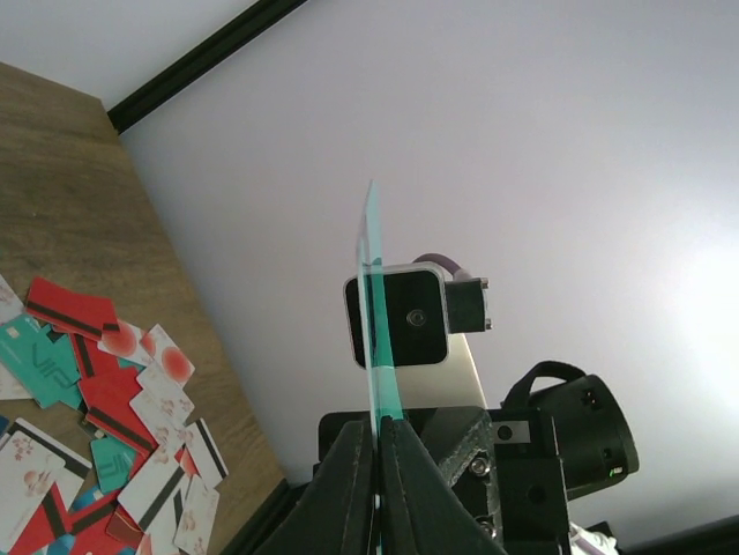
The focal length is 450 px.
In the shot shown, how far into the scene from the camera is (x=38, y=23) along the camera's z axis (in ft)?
1.908

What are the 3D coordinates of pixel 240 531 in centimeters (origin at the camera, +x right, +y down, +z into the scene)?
(-17.8, 33.2, 59.8)

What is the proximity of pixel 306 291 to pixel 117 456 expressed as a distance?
1.212ft

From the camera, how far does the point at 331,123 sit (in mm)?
745

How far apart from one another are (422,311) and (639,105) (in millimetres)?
655

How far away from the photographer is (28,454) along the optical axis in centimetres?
40.8

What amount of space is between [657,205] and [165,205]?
0.811 m

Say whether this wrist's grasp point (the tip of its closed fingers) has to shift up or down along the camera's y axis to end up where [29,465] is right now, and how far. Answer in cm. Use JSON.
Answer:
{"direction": "down", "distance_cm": 13.1}

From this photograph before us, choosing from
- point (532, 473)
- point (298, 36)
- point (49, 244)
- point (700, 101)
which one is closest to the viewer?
point (532, 473)

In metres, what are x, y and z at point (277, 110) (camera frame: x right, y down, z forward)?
(-0.163, -0.289, 0.762)

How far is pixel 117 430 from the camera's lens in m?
0.498

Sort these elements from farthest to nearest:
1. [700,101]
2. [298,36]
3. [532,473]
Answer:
[298,36]
[700,101]
[532,473]

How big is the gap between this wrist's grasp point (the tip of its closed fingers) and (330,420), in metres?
0.104

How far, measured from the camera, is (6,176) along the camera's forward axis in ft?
1.728

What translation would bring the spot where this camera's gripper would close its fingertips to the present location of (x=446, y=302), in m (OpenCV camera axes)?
(0.031, -0.026, 0.102)

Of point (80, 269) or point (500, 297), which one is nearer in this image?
point (80, 269)

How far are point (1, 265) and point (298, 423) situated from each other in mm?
487

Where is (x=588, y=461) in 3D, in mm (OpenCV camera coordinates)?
(112, 94, 235)

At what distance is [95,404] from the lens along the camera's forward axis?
0.491 m

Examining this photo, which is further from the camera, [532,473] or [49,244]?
[49,244]

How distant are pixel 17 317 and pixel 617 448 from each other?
54.5 centimetres

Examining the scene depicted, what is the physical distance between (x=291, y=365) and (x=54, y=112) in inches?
20.55

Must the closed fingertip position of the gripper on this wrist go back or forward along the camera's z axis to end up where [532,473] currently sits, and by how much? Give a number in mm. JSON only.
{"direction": "forward", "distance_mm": 86}

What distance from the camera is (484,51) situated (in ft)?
2.271

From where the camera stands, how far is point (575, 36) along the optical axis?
2.191ft

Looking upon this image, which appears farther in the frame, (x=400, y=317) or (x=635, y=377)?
(x=635, y=377)

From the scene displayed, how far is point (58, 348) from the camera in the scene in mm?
482
